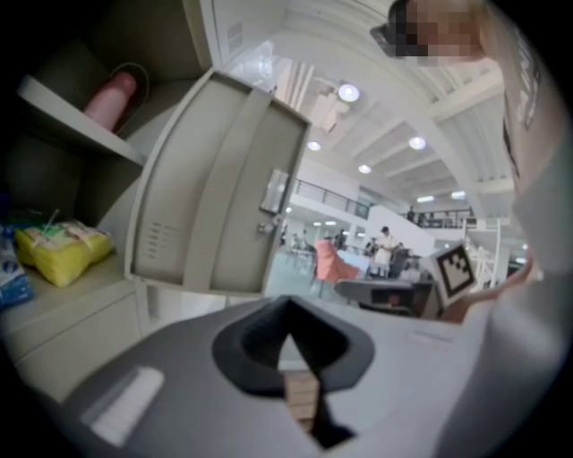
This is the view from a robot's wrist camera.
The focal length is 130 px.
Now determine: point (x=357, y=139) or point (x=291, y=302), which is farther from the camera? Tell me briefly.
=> Of point (x=357, y=139) and point (x=291, y=302), the more remote from the camera is point (x=357, y=139).
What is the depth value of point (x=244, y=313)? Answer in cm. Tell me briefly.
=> Point (x=244, y=313) lies at roughly 7.2 cm from the camera.
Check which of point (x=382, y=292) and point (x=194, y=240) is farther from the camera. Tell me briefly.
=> Depth comparison of point (x=382, y=292) and point (x=194, y=240): the farther is point (x=194, y=240).
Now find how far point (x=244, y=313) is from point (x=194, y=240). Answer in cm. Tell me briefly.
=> A string stretched from point (x=194, y=240) to point (x=244, y=313) would measure 17.1 cm.
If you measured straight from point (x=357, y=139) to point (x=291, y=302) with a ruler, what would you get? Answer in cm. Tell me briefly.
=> The estimated distance from point (x=291, y=302) to point (x=357, y=139) is 560.1 cm.
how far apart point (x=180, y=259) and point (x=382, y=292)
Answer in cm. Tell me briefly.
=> Point (x=382, y=292) lies at a distance from point (x=180, y=259) of about 29.8 cm.
